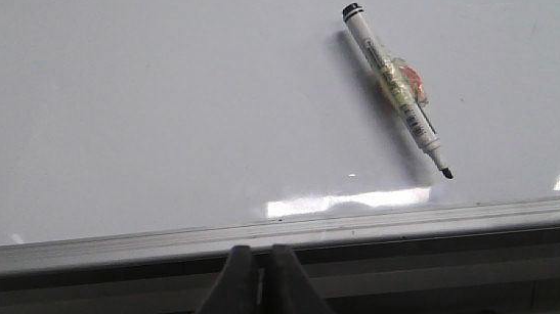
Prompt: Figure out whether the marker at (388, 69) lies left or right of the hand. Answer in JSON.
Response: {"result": "right"}

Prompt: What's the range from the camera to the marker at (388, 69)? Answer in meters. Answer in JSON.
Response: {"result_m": 0.342}

